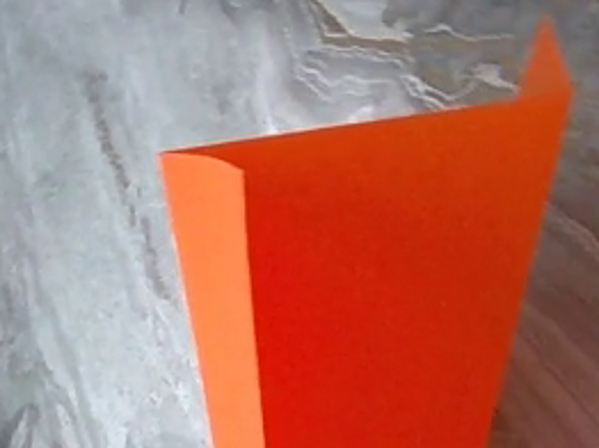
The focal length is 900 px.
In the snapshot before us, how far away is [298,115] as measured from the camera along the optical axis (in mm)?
223

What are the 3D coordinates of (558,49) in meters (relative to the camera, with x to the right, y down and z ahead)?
(0.042, -0.028, 0.152)

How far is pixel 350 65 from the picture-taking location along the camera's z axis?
0.20 meters

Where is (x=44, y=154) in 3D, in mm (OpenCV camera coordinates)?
(-119, -32, 419)

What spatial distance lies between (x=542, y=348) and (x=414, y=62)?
66 mm

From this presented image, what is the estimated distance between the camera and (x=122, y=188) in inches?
12.95

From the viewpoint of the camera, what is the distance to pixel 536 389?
0.15m

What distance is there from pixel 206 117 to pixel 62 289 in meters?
0.15

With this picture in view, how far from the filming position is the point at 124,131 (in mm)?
328

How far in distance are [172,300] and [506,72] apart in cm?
15.4

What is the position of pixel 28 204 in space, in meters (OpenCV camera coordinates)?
(-0.134, -0.009, 0.443)

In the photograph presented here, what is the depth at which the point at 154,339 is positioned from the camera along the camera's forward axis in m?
0.30

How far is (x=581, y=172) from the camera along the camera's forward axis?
0.480 feet

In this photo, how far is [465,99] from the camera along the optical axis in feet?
0.56

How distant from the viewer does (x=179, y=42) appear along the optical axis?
287 millimetres
